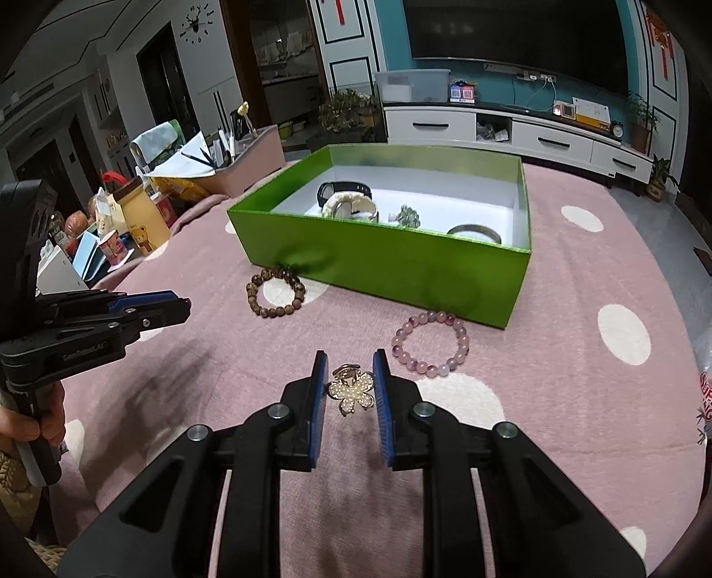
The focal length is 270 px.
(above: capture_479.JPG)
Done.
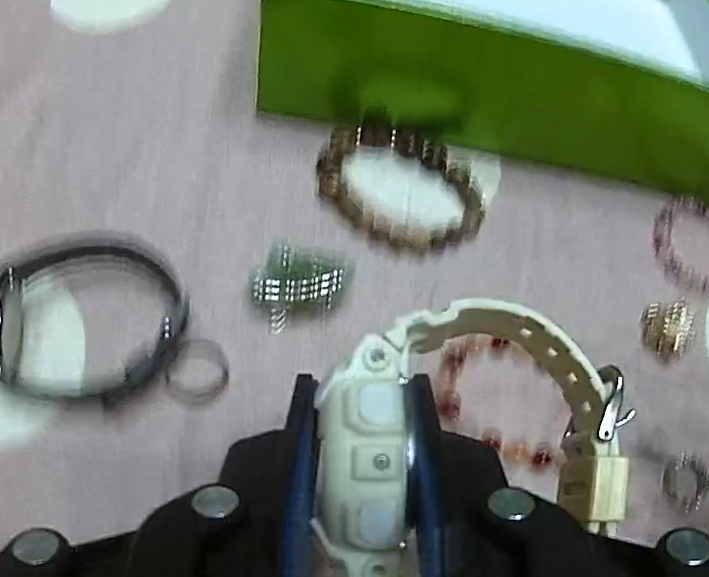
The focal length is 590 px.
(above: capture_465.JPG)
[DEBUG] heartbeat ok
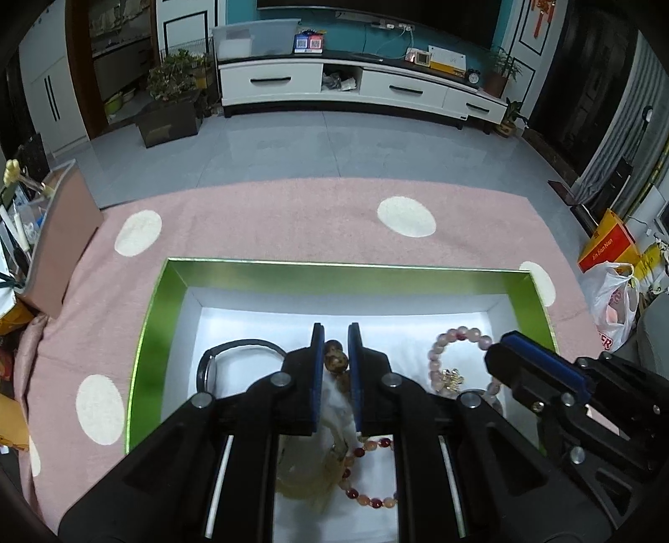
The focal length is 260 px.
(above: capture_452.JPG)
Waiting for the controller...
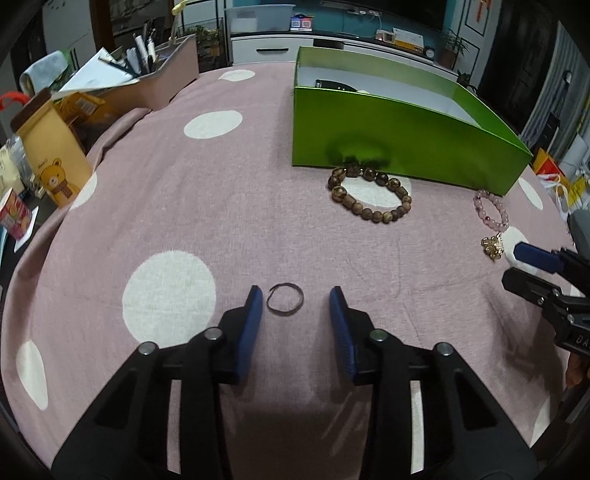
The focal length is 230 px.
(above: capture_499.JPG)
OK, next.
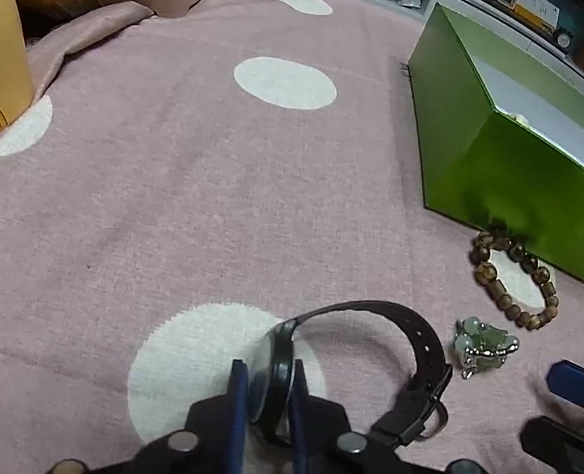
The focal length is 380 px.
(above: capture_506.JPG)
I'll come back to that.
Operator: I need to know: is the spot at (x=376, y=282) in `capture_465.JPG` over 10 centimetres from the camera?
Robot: Yes
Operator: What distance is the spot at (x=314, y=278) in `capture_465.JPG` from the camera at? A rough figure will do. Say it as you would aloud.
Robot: Twenty-one centimetres
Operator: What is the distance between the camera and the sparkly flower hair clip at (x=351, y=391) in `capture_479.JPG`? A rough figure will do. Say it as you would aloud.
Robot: Eleven centimetres
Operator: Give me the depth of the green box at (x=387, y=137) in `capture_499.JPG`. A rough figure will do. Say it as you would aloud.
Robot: Sixteen centimetres
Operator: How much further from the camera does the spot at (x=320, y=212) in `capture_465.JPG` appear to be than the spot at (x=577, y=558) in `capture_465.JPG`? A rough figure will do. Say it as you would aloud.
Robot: Sixteen centimetres
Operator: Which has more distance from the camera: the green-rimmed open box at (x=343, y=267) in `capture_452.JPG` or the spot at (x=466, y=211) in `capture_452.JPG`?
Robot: The spot at (x=466, y=211) in `capture_452.JPG`
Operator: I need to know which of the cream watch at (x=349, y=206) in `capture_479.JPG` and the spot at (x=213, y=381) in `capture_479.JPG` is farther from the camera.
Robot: The cream watch at (x=349, y=206) in `capture_479.JPG`
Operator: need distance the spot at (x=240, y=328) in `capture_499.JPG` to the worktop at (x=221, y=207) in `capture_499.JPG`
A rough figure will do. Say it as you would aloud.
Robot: Ten centimetres
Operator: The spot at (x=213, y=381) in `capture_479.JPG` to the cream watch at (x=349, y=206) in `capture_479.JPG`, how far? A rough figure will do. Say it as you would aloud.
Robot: Twenty-four centimetres
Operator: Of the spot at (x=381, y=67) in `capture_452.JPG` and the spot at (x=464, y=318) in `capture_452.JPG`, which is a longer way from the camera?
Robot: The spot at (x=381, y=67) in `capture_452.JPG`
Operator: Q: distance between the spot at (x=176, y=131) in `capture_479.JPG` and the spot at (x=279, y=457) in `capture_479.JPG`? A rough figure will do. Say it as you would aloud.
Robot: Eighty-three centimetres
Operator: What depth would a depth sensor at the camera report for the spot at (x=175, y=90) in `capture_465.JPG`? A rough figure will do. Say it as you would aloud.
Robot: Twenty-five centimetres
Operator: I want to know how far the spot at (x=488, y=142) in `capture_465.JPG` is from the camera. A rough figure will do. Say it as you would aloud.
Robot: Twenty-five centimetres
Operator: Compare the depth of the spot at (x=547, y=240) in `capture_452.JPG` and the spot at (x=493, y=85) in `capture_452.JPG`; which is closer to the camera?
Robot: The spot at (x=547, y=240) in `capture_452.JPG`
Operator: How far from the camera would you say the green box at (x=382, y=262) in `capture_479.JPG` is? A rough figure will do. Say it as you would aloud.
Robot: Twenty centimetres
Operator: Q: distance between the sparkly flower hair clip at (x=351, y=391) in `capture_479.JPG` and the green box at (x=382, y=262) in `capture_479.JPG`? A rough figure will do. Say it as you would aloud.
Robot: Eleven centimetres
